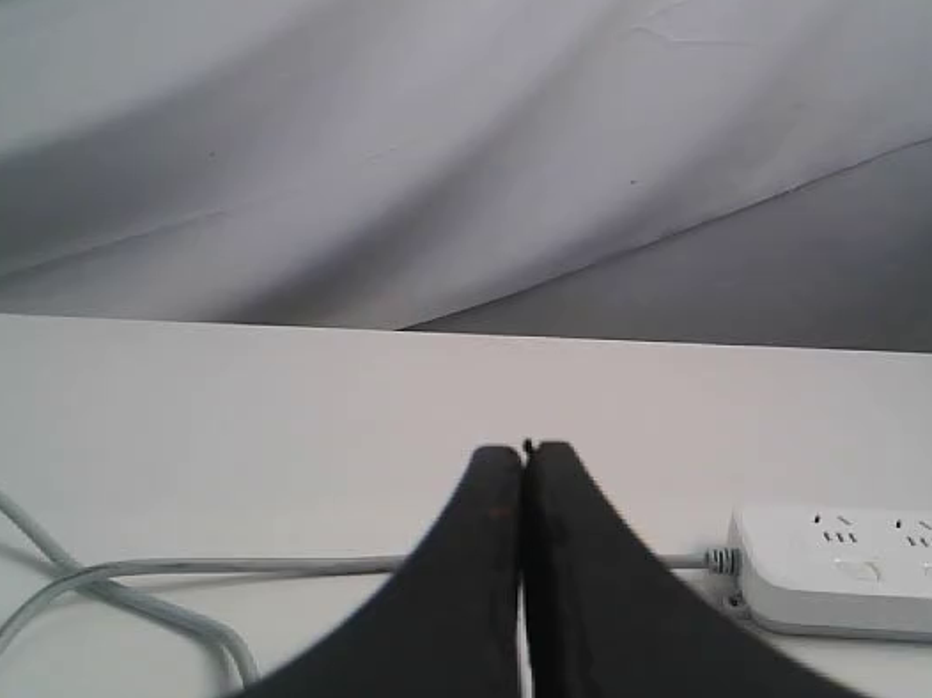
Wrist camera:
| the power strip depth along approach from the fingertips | 240 millimeters. |
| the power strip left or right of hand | Right. |
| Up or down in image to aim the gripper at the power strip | Down. |
